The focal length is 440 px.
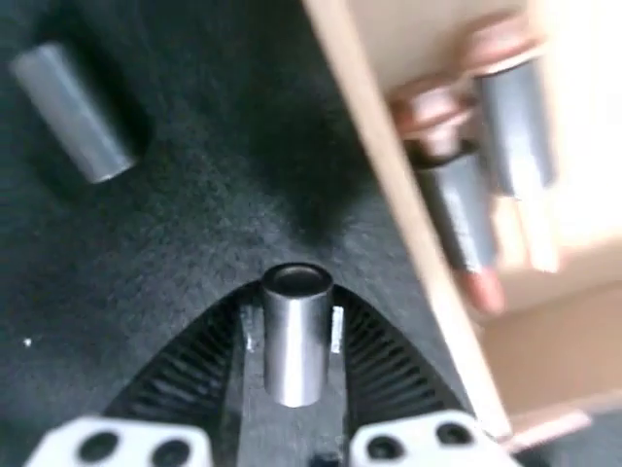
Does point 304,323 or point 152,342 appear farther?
point 152,342

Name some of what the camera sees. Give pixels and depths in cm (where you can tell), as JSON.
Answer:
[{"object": "cardboard box", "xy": [374, 145]}, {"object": "grey sleeve", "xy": [294, 335], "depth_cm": 11.6}]

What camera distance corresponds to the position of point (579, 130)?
141mm

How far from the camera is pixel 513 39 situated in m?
0.12

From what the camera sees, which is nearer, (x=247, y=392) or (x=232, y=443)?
(x=232, y=443)

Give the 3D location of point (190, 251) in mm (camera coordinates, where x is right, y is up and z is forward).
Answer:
(-41, -9, 157)

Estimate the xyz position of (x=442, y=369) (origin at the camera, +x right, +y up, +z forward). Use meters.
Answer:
(0.058, -0.060, 0.189)

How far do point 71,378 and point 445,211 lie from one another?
0.16 m

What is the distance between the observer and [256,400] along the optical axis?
19.1cm

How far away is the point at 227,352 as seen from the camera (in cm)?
10.0

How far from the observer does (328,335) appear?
0.399ft

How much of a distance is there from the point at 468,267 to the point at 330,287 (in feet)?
0.20

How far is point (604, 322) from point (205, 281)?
0.470ft

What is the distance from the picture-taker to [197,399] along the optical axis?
8.7 cm

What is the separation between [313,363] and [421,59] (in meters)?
0.09

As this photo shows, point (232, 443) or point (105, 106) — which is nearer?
point (232, 443)

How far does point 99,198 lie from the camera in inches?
5.79

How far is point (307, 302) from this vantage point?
0.11 metres
